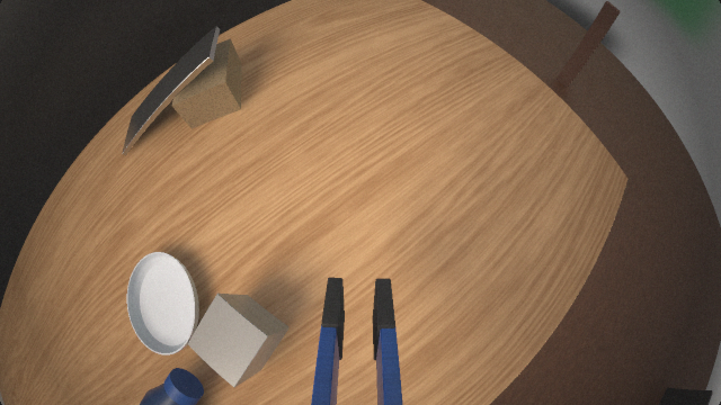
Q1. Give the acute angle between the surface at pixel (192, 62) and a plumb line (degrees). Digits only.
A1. 70

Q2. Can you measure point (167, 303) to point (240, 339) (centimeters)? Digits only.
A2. 11

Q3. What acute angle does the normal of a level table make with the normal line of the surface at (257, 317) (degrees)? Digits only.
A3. 90

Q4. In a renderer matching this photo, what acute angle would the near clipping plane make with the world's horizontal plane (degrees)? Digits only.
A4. 20

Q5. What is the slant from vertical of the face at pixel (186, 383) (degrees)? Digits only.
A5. 0

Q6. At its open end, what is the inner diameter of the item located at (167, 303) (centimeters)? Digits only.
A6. 9

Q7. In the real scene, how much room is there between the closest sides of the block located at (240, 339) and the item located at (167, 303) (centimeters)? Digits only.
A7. 2

